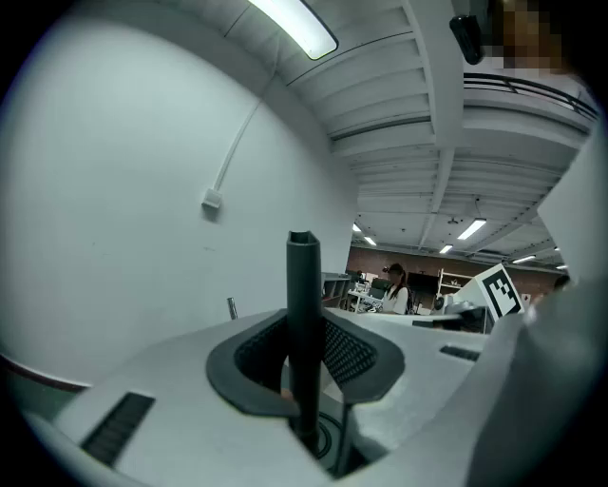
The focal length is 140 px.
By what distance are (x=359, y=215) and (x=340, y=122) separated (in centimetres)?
297.2

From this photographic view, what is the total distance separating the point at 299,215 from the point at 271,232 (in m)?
0.35

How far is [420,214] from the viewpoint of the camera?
2.84 meters

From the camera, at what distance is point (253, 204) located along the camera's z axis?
35.48 inches

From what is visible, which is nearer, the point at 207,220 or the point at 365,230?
the point at 207,220

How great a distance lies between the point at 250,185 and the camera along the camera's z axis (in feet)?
2.85

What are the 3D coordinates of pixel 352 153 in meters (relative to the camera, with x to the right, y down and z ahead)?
(0.572, -1.053, 1.504)

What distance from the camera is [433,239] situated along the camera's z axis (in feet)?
12.76

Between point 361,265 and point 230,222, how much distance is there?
5.82m

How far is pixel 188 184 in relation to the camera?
584 millimetres

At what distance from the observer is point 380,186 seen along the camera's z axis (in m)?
2.39

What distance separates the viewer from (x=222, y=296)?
2.572ft

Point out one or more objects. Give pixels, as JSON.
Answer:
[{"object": "black nozzle", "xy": [302, 313]}]

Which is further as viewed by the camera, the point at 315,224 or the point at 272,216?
the point at 315,224

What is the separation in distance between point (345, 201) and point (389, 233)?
3.75m

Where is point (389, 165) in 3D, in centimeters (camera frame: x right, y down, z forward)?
(124.8, -112.9, 177.6)

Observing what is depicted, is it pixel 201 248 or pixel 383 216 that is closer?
pixel 201 248

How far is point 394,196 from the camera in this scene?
2538mm
